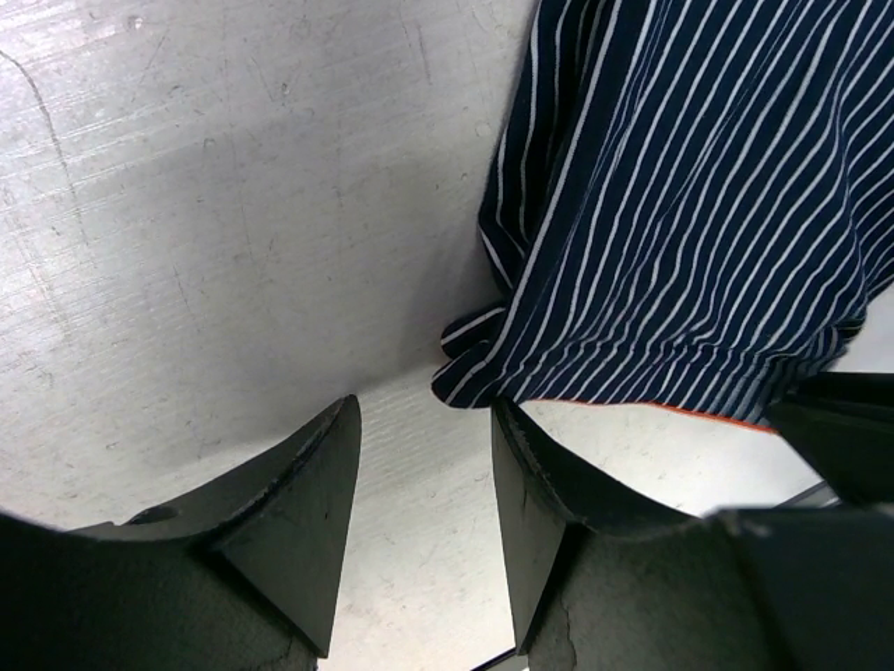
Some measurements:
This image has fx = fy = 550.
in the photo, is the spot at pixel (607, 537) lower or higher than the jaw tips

lower

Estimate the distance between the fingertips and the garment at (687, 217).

around 8.8 cm

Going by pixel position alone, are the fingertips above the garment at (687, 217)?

no

